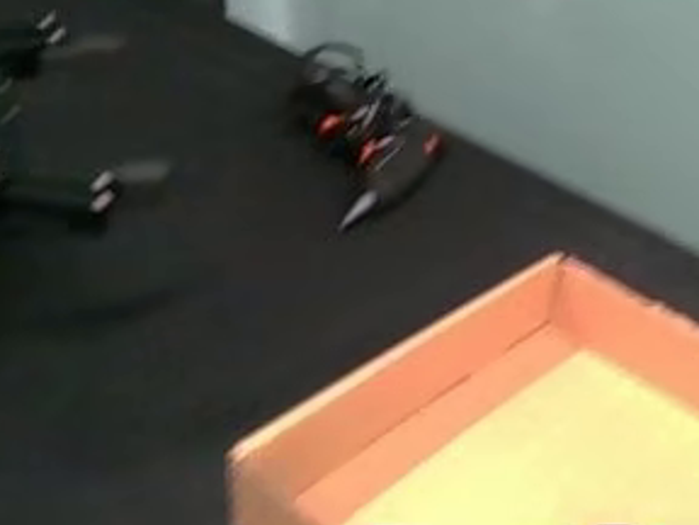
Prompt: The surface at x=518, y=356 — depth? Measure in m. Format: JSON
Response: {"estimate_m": 0.458}

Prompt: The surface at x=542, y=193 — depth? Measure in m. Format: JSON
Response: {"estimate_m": 0.597}

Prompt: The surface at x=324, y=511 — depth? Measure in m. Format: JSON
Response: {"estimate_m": 0.371}

